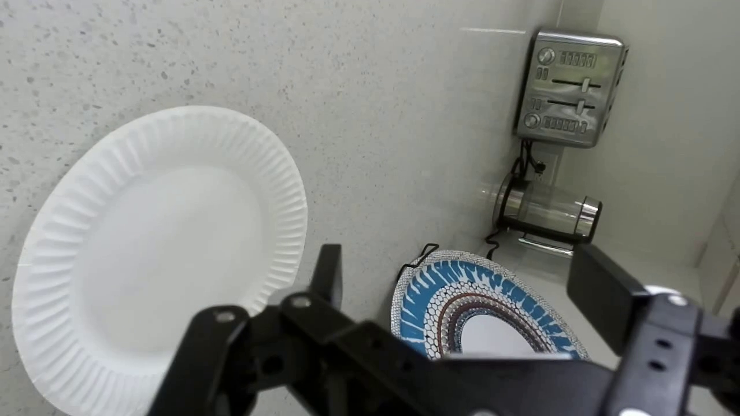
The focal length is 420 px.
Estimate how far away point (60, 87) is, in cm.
20.8
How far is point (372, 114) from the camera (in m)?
0.47
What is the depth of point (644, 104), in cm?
114.0
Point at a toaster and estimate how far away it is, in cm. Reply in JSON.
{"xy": [573, 93], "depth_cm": 95.7}
